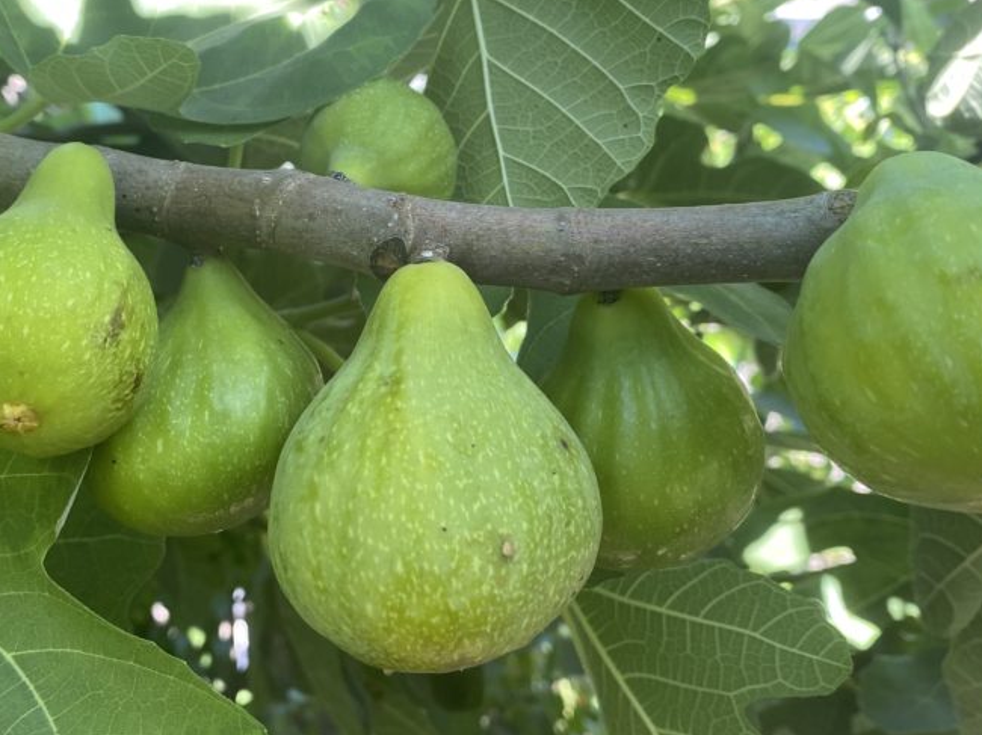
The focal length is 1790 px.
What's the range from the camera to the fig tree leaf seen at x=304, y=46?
38.9 centimetres

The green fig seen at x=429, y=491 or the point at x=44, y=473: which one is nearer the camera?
the green fig seen at x=429, y=491

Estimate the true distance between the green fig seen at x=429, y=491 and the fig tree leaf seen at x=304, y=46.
14.0 centimetres

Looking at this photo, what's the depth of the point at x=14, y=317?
29.4 centimetres

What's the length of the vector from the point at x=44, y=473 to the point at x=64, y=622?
2.8 centimetres

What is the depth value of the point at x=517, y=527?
28.5 centimetres

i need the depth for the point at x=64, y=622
33.1 centimetres

